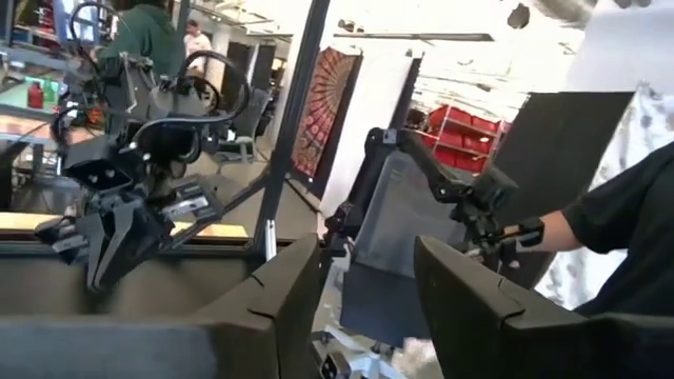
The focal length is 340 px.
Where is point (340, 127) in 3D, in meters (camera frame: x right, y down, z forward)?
(0.014, -0.649, 3.434)

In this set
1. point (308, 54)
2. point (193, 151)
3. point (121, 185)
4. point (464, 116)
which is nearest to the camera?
point (121, 185)

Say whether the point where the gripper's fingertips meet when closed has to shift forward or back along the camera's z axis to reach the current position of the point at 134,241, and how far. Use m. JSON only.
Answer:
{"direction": "forward", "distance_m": 0.223}

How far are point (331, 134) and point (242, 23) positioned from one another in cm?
196.3

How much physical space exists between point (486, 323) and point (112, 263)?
0.34 m

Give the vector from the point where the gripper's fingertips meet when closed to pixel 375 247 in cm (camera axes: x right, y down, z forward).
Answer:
(17.0, 25.6, 158.9)

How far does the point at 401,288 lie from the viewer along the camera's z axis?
5.341 feet

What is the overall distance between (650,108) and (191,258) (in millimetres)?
1980

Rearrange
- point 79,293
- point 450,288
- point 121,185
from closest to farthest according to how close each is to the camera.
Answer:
point 450,288, point 121,185, point 79,293

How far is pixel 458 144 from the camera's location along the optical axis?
3730 millimetres

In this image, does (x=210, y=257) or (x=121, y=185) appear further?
(x=210, y=257)

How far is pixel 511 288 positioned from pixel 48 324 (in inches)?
2.88

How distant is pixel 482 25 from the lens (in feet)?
9.99

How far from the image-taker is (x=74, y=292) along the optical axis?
0.62 meters

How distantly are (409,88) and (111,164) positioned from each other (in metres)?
2.45

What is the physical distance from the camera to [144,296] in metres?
0.66

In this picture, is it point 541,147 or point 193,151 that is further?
point 541,147

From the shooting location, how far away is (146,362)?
3.5 centimetres

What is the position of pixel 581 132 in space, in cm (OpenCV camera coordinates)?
(111.0, -27.6, 154.6)

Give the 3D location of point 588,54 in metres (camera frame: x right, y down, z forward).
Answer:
(1.687, -0.938, 2.287)

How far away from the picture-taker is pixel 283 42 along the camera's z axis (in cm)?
413.5

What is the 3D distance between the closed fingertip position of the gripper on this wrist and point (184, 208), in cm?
30.4

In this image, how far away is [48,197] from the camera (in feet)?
7.02

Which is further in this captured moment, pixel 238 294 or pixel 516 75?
pixel 516 75

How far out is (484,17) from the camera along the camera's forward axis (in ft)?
9.93

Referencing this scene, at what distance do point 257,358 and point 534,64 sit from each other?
11.243 ft

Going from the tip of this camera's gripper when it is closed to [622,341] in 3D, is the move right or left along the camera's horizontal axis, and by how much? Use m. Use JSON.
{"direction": "right", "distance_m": 0.022}
